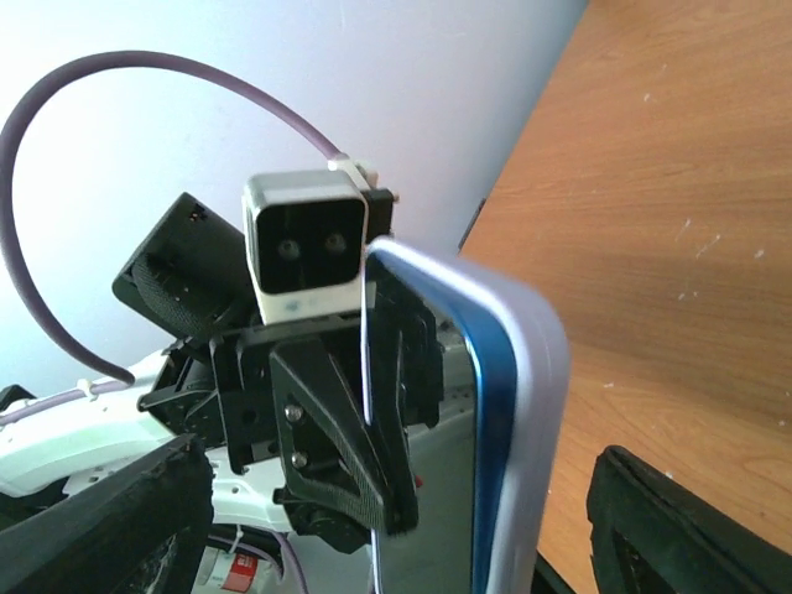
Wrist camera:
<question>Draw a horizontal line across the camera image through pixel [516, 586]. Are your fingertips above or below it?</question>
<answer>above</answer>
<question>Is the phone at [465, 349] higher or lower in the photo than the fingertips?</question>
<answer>higher</answer>
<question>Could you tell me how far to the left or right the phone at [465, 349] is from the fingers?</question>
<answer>1.0 centimetres to the right</answer>
